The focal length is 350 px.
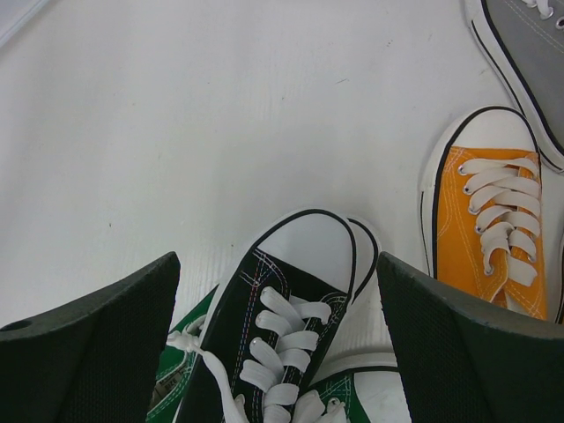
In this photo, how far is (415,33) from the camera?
353 millimetres

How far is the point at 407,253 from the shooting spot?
0.31 meters

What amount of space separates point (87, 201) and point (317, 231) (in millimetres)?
266

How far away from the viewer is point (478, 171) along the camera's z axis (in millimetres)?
269

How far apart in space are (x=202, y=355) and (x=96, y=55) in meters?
0.38

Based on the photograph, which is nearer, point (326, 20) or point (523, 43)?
point (523, 43)

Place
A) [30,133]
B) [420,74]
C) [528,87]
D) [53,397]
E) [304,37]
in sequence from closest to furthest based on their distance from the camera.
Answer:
[53,397] < [528,87] < [420,74] < [304,37] < [30,133]

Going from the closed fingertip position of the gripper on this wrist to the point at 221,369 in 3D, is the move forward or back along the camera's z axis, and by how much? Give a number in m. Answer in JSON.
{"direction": "forward", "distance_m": 0.048}

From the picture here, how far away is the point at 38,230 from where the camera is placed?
0.37m

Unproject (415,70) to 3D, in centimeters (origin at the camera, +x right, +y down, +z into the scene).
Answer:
(13.6, -14.2, 34.4)

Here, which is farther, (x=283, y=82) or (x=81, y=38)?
(x=81, y=38)

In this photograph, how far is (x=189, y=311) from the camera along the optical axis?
324mm

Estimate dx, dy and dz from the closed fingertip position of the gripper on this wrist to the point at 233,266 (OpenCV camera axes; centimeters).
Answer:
(-3.1, 1.8, 9.7)

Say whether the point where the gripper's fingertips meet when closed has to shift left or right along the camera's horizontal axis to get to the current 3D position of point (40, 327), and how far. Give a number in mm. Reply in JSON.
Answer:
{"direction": "left", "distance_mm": 50}

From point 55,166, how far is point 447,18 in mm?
451

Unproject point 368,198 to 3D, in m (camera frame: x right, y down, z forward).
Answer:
(0.083, -0.013, 0.323)

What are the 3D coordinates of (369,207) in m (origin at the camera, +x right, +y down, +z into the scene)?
(0.083, -0.005, 0.320)

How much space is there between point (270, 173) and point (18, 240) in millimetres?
284

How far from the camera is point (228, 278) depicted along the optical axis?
0.795 ft

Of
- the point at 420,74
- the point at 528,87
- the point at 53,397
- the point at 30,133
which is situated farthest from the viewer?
the point at 30,133

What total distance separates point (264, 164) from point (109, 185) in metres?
0.17

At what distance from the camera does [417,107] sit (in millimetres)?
335

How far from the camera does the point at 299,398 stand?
0.634 ft

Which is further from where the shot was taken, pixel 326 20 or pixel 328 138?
pixel 326 20

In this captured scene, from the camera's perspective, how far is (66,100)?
400 millimetres

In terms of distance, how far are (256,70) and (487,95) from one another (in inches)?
9.14

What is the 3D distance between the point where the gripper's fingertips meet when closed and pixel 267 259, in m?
0.09
